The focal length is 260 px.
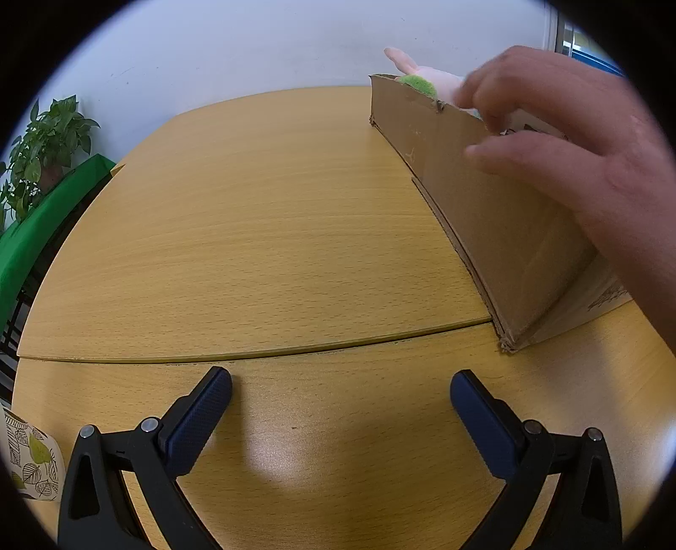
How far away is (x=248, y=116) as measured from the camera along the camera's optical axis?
37.7 cm

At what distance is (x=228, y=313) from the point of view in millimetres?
133

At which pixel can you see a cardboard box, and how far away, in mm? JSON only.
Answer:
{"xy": [477, 203], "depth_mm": 123}

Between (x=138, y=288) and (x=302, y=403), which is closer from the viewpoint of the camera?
(x=302, y=403)

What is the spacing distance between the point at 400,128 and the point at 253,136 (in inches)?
7.93

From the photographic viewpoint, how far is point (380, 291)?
0.141m

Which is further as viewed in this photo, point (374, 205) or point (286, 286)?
point (374, 205)

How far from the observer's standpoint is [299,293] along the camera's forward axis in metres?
0.140

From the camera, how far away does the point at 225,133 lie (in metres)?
0.320

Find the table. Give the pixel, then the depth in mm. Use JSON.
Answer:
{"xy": [261, 220], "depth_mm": 178}

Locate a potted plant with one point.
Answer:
[46,144]

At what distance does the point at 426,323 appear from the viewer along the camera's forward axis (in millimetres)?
129

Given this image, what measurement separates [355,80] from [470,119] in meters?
0.704

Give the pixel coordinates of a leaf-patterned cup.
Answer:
(31, 461)

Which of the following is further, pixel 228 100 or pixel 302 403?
pixel 228 100

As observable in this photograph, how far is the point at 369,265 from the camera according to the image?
0.500 feet

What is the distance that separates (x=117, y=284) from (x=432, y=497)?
241mm

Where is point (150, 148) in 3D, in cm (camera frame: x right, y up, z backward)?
(-36.8, 28.2, -34.7)

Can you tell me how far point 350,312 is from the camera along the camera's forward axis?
13.4 cm

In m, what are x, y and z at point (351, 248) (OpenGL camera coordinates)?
(0.007, 0.027, -0.160)

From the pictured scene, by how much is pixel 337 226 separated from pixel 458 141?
0.098 meters
